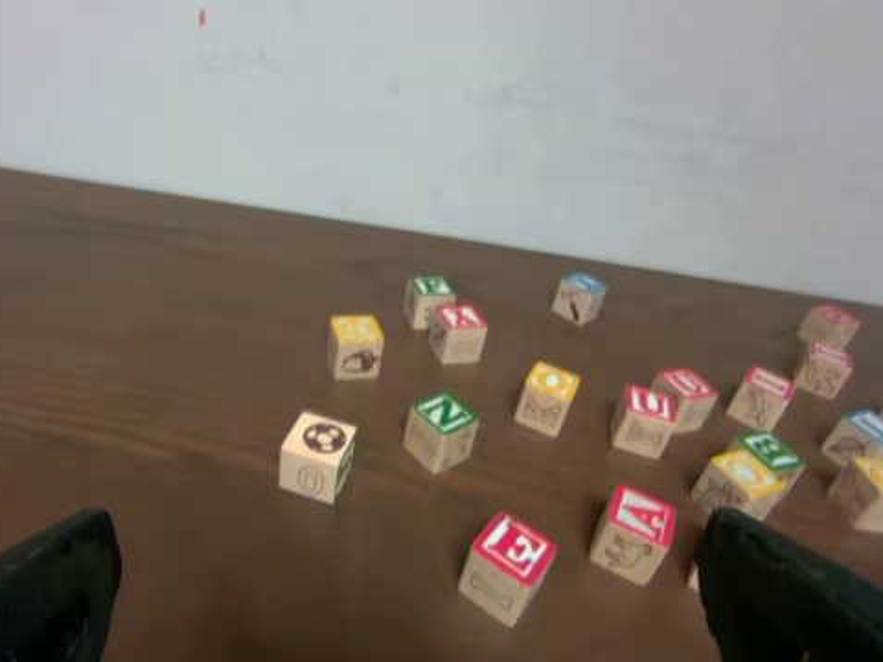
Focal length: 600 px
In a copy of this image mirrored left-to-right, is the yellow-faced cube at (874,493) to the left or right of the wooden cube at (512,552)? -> left
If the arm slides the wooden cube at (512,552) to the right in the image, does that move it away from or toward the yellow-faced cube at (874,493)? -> toward
